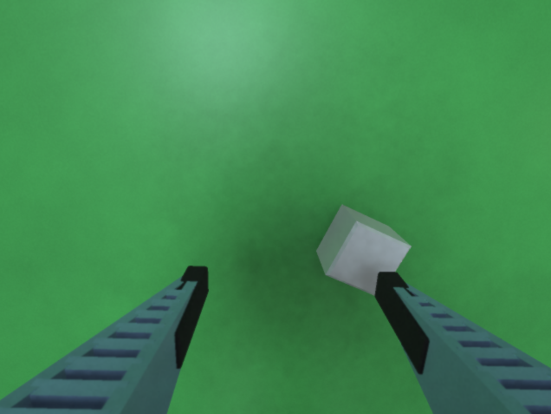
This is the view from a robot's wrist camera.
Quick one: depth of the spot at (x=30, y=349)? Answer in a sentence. The estimated depth of the spot at (x=30, y=349) from the camera is 173mm.
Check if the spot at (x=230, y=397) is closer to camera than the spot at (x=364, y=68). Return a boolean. False
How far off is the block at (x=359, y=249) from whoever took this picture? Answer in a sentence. From where the picture was taken, the block at (x=359, y=249) is about 133mm away.
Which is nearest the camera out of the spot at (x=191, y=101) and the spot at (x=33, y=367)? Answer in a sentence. In the depth comparison of the spot at (x=191, y=101) and the spot at (x=33, y=367), the closer one is the spot at (x=191, y=101).
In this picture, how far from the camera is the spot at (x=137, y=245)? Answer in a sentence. The spot at (x=137, y=245) has a depth from the camera of 158mm.
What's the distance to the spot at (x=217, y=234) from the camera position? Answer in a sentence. In camera coordinates, the spot at (x=217, y=234) has a depth of 158mm.
